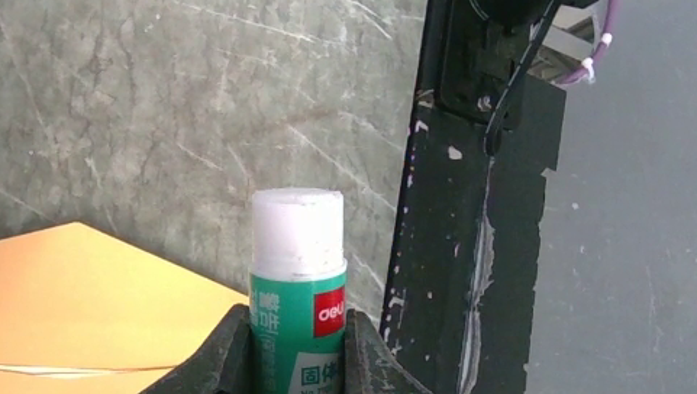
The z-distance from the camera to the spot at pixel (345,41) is 42.6 cm.
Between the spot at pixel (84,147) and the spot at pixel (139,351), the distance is 11.7 cm.
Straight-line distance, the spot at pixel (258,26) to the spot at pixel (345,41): 6.0 cm.
